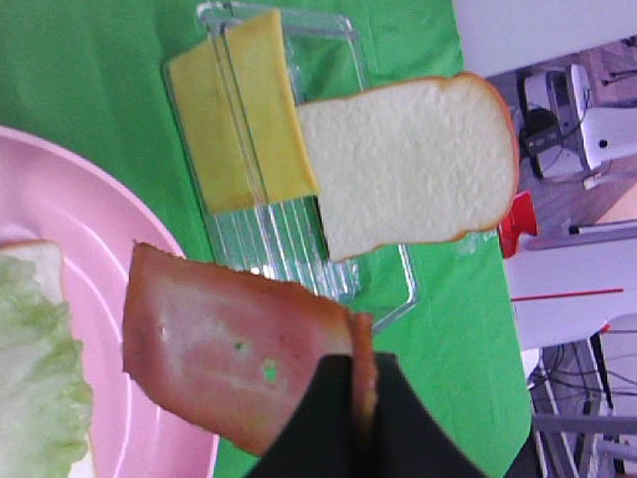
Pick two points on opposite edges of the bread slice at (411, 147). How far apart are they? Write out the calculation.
Real size ≈ 9.8 cm
Opposite edges: (397, 83), (432, 240)
Size in the image = √((432 - 397)² + (240 - 83)²) = 161 px
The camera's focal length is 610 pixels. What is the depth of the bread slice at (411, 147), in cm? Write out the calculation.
Depth = focal length · real size / size in the image = 610 · 9.8 / 161 = 37.1 cm
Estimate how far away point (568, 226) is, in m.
3.461
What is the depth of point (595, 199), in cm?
406.9
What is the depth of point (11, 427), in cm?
20.4
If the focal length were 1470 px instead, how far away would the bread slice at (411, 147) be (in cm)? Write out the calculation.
Depth = focal length · real size / size in the image = 1470 · 9.8 / 161 = 89.5 cm
